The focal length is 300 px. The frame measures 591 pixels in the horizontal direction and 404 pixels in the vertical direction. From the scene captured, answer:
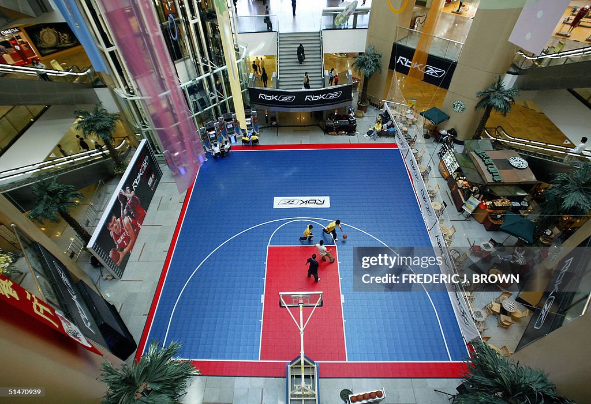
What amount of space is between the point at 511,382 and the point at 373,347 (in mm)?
4808

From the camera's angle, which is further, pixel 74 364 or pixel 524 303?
pixel 524 303

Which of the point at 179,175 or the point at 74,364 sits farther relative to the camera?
the point at 179,175

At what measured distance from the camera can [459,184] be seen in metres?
15.5

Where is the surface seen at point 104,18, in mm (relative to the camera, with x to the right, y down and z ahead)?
(-7656, -7390, 12047)

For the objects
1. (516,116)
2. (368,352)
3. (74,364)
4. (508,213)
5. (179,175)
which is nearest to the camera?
(74,364)

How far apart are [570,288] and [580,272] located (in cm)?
60

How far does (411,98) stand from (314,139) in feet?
27.8

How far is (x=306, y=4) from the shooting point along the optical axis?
899 inches

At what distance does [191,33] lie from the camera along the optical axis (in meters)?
16.2

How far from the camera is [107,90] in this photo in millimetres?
15555

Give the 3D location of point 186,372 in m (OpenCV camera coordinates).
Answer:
(-2.95, 4.62, 8.12)

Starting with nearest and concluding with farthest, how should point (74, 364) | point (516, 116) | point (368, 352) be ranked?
point (74, 364) < point (368, 352) < point (516, 116)

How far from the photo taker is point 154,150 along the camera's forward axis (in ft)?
59.8

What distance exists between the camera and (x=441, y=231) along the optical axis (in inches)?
529

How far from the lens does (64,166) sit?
13773 millimetres

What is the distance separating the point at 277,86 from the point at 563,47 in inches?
607

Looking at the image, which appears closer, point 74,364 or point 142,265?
point 74,364

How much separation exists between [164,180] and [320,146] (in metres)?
9.73

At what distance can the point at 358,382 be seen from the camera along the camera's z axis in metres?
10.4

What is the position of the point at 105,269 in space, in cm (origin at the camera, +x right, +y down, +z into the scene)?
(-858, 305, 1354)

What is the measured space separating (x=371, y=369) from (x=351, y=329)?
151cm

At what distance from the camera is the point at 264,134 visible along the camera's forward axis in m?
20.5
